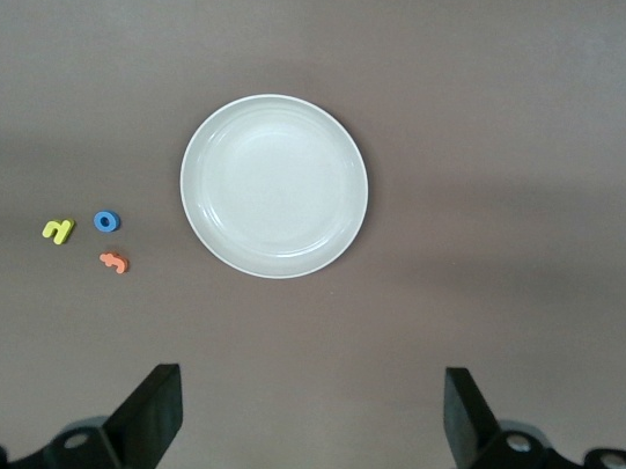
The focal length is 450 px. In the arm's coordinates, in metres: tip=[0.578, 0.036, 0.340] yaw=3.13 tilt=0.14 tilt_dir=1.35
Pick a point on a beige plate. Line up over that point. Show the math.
Beige plate: at (274, 185)
Where the gripper would land: (342, 192)
Gap right in the picture: about -0.073 m
Gap up in the picture: about 0.006 m
Picture right, in the arm's axes = (cos(yaw), sin(yaw)) = (cos(3.13), sin(3.13)) = (-1.000, 0.012)
Picture up, in the arm's axes = (-sin(yaw), cos(yaw)) = (-0.012, -1.000)
Move = gap right * picture right + gap up * picture up = -0.073 * (-1.000, 0.012) + 0.006 * (-0.012, -1.000) = (0.073, -0.007) m
Goal = tip + move = (0.578, 0.036) + (0.073, -0.007) = (0.651, 0.029) m
Length of the move = sqrt(0.073^2 + (-0.007)^2) = 0.073 m
Lined up already (within 0.02 m)? 0.073 >= 0.02, so no
